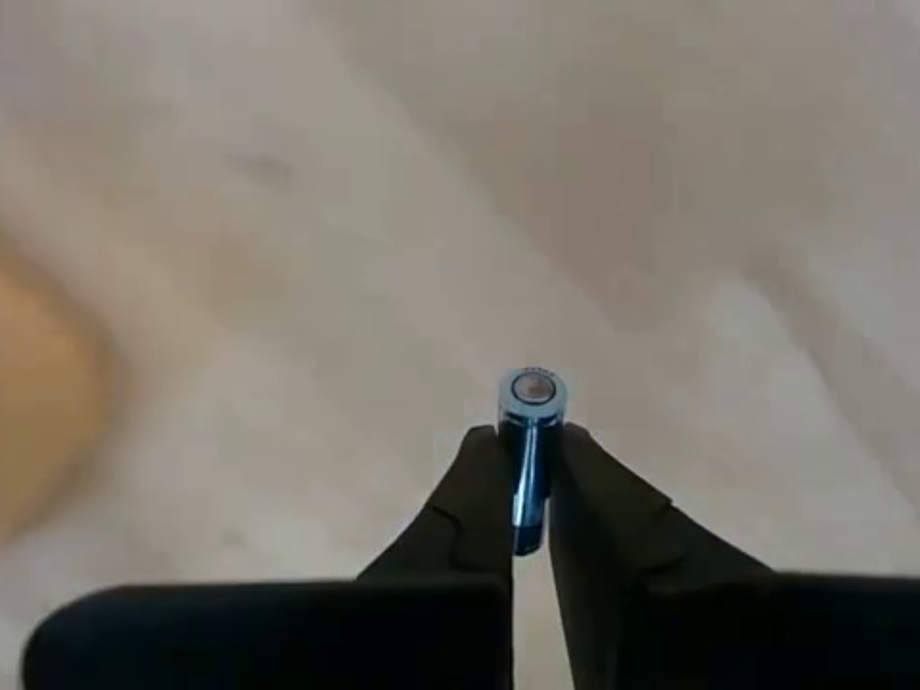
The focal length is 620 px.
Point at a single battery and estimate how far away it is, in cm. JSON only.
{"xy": [528, 445], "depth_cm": 9.4}
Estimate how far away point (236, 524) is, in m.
0.241
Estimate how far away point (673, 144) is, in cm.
15.1
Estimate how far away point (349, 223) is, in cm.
17.6
